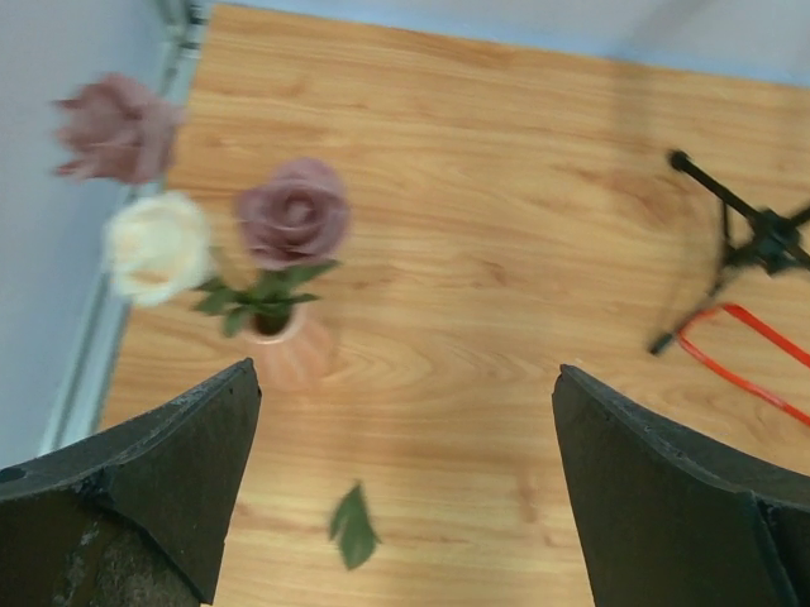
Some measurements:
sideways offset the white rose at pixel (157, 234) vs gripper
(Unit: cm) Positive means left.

10.1

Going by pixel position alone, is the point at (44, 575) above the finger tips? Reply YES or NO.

NO

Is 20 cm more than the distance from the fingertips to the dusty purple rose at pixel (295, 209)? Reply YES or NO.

YES

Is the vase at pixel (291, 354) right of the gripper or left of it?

left

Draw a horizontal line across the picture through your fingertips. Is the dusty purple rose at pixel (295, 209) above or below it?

above

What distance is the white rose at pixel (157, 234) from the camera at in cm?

22.0

